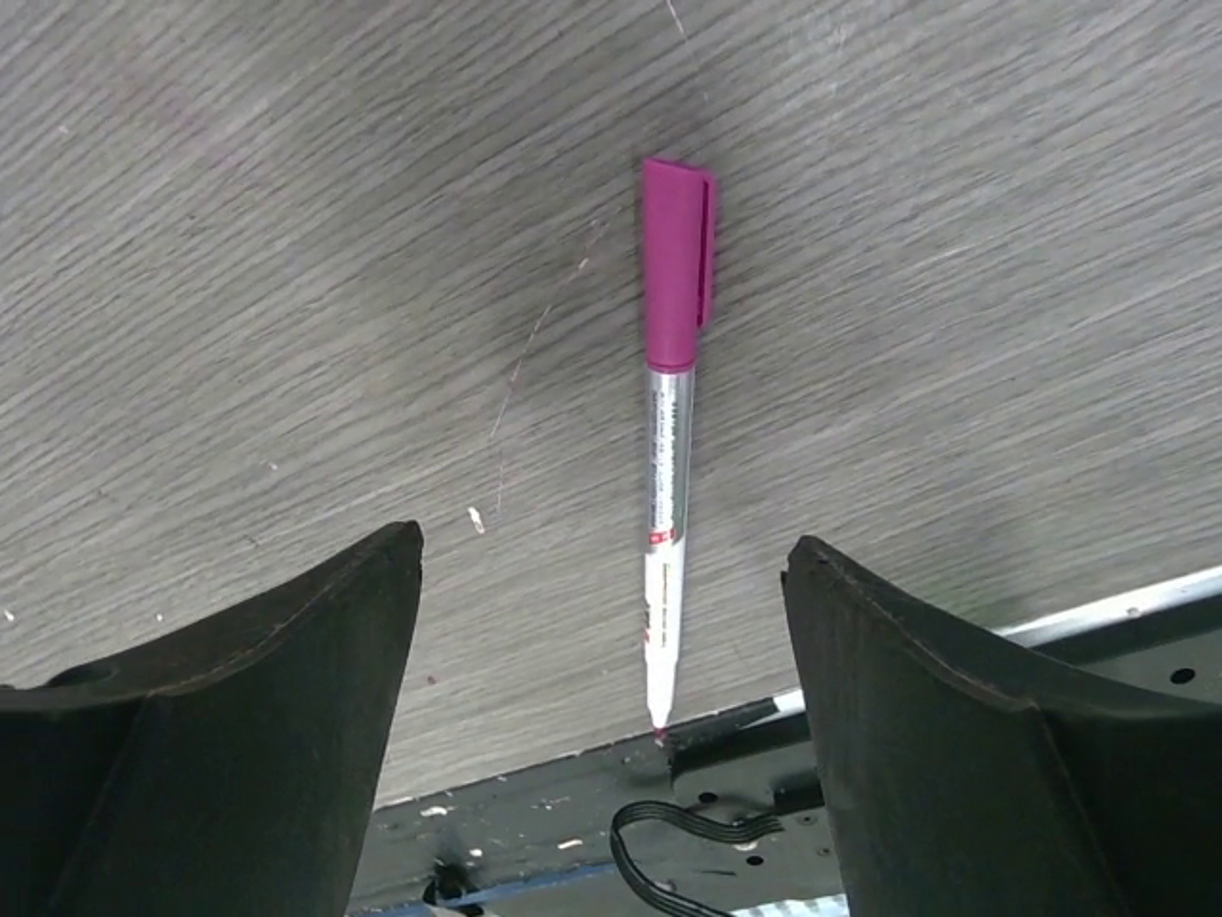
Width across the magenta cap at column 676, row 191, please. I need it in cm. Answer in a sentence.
A grasp on the magenta cap at column 676, row 191 requires a jaw opening of about 1.4 cm.

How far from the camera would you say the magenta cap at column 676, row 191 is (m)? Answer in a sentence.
The magenta cap at column 676, row 191 appears at a camera distance of 0.146 m.

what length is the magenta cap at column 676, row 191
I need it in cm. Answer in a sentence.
Taking its longest dimension, the magenta cap at column 676, row 191 measures about 4.3 cm.

